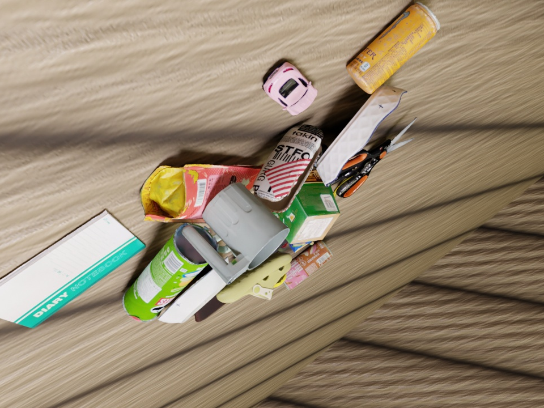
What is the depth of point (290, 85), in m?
0.722
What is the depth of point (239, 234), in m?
0.704
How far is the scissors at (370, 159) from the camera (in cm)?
107.4
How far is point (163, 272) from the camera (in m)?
0.790
